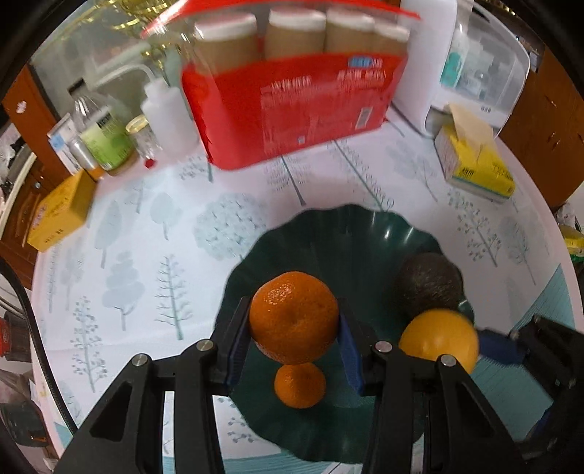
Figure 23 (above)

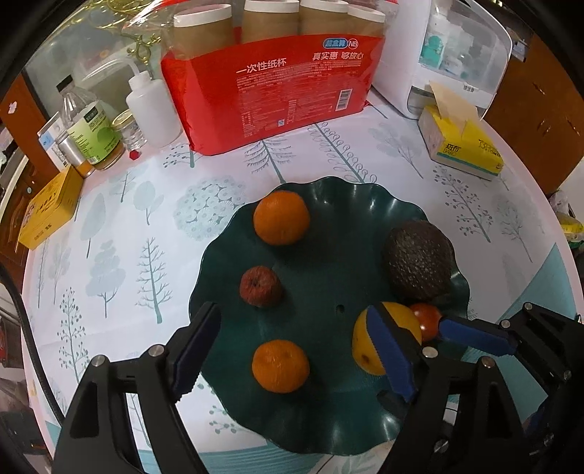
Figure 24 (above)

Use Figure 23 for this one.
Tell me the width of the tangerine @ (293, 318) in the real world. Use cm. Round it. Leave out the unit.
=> 4
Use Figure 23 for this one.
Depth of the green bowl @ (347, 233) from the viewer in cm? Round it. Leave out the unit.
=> 22
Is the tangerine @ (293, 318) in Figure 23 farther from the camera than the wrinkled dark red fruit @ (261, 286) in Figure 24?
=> No.
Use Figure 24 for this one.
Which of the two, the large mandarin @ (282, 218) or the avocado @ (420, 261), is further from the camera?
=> large mandarin
